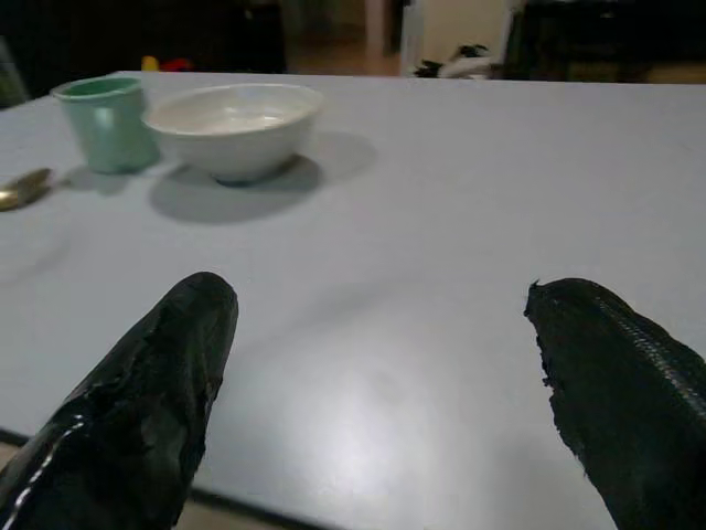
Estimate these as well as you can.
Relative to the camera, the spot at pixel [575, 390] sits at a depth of 84 millimetres.
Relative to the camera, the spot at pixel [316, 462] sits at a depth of 192 millimetres.
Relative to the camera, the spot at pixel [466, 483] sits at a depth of 181 millimetres.
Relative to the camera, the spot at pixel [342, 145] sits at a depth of 479 millimetres.
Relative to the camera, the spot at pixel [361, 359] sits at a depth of 235 millimetres.
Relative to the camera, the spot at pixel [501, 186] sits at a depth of 388 millimetres.
